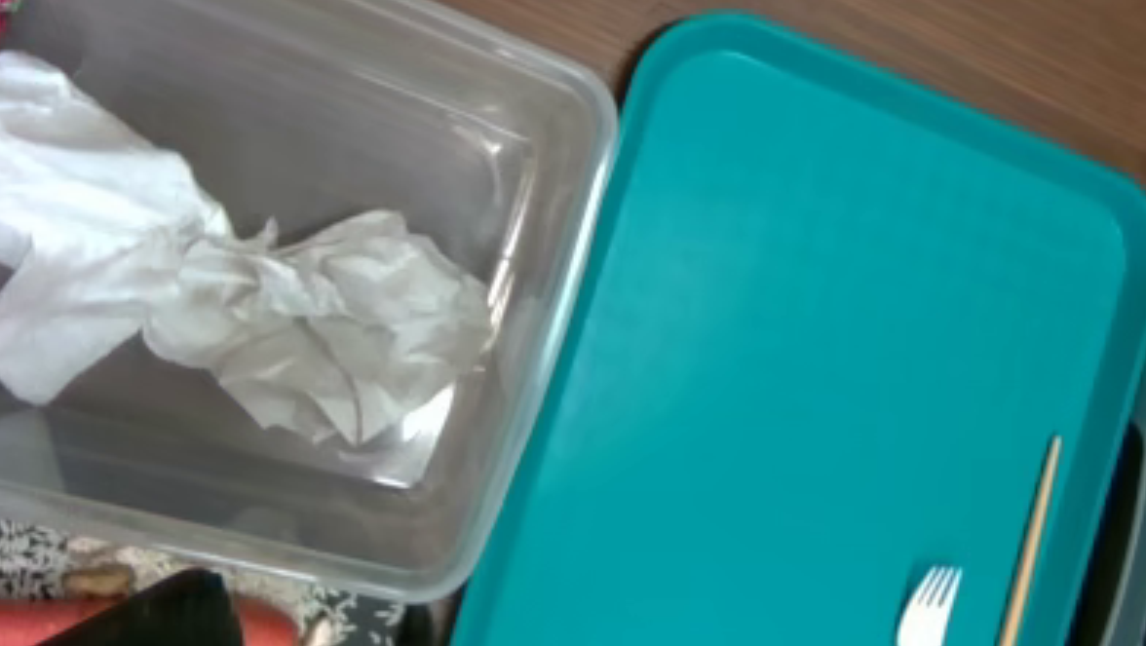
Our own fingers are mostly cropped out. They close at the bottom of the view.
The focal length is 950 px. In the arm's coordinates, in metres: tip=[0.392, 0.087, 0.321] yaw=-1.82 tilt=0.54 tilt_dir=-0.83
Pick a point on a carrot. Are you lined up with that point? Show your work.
Carrot: at (4, 629)
Going straight down, the gripper lands at: (454, 362)
Offset right in the image ≈ -0.160 m
Offset up in the image ≈ -0.100 m
Image right, in the arm's axes = (cos(yaw), sin(yaw)) = (cos(-1.82), sin(-1.82)) = (-0.247, -0.969)
Image up, in the arm's axes = (-sin(yaw), cos(yaw)) = (0.969, -0.247)
Move = offset right × image right + offset up × image up = -0.160 × (-0.247, -0.969) + (-0.100) × (0.969, -0.247) = (-0.057, 0.180) m
Target = tip + move = (0.392, 0.087) + (-0.057, 0.180) = (0.335, 0.267) m
Length of the move = √((-0.057)² + 0.180²) = 0.189 m
Lined up (within 0.02 m)? 0.189 ≥ 0.02, so no
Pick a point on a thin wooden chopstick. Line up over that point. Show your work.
Thin wooden chopstick: at (1050, 463)
Going straight down, the gripper lands at: (454, 362)
Offset right in the image ≈ 0.307 m
Offset up in the image ≈ -0.061 m
Image right, in the arm's axes = (cos(yaw), sin(yaw)) = (cos(-1.82), sin(-1.82)) = (-0.247, -0.969)
Image up, in the arm's axes = (-sin(yaw), cos(yaw)) = (0.969, -0.247)
Move = offset right × image right + offset up × image up = 0.307 × (-0.247, -0.969) + (-0.061) × (0.969, -0.247) = (-0.135, -0.282) m
Target = tip + move = (0.392, 0.087) + (-0.135, -0.282) = (0.257, -0.195) m
Length of the move = √((-0.135)² + (-0.282)²) = 0.313 m
Lined up already (within 0.02 m)? 0.313 ≥ 0.02, so no
